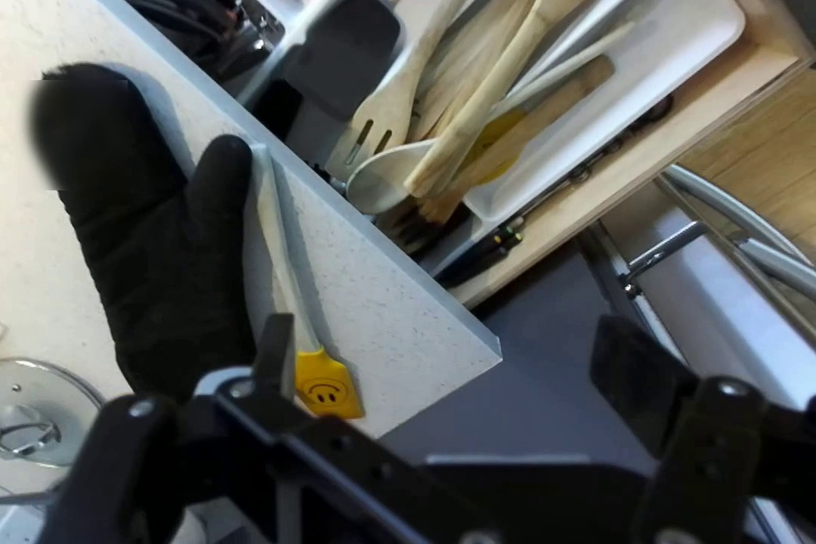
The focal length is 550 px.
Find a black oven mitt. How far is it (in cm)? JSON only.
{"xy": [167, 264], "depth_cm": 48.5}
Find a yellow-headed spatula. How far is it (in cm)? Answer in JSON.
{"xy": [289, 275], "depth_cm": 49.8}
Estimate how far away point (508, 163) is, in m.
0.566
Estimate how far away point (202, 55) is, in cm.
52.0
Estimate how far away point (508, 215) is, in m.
0.582
